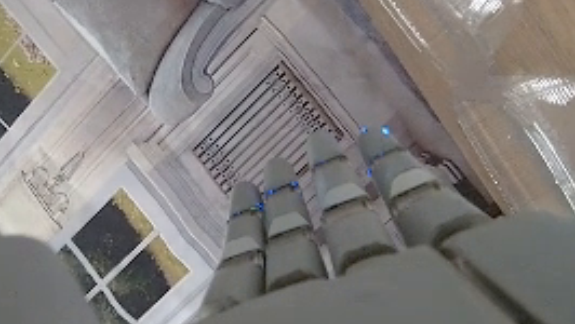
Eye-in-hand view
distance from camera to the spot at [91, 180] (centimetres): 74.1
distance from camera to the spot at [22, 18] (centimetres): 69.7
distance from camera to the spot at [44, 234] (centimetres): 75.0
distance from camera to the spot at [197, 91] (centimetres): 72.6
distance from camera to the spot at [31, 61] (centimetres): 71.0
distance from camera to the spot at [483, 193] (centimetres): 71.6
